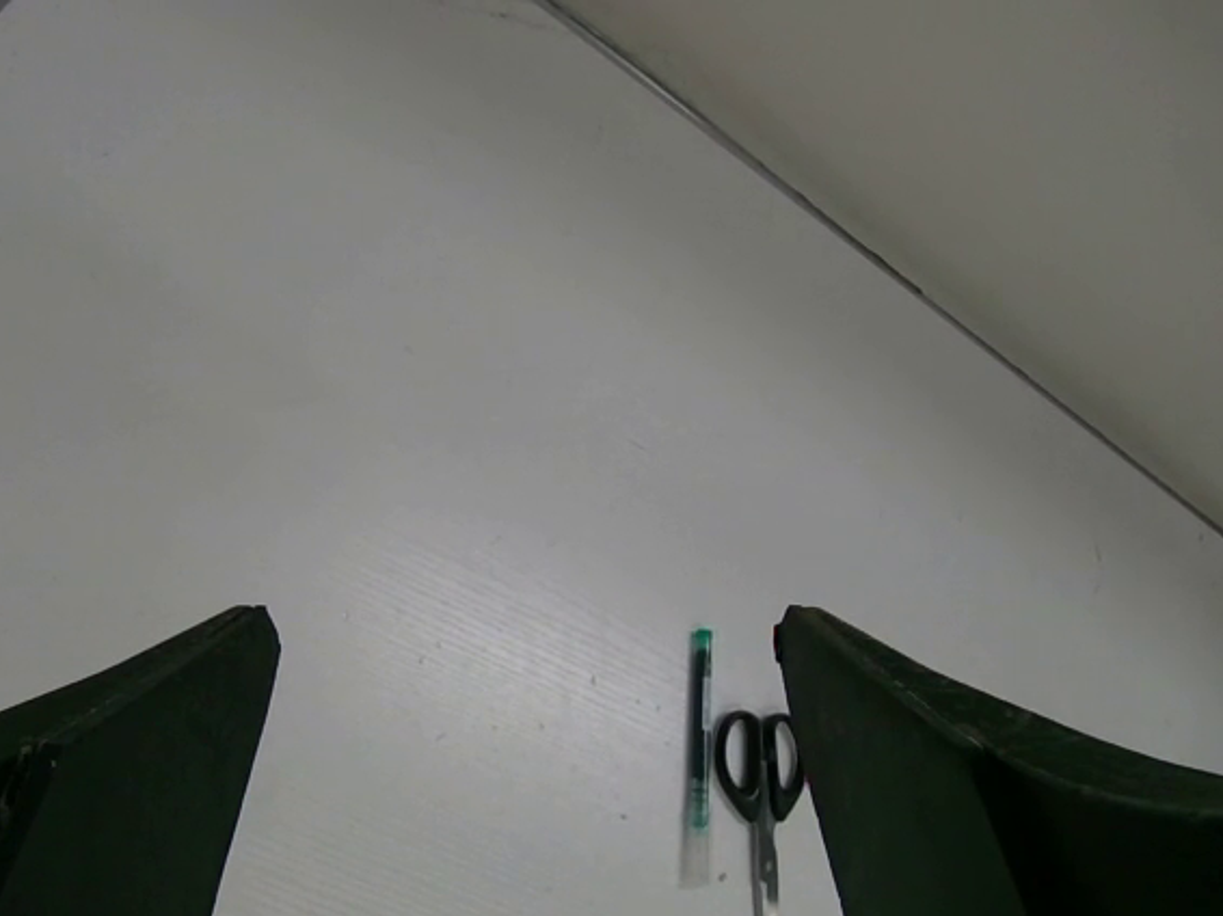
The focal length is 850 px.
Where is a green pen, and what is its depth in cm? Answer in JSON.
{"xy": [699, 685], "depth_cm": 48.8}
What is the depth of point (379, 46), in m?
0.51
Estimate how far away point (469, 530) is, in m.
0.45
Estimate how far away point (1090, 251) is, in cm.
63.9
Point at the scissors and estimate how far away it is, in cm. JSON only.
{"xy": [765, 793], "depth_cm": 48.7}
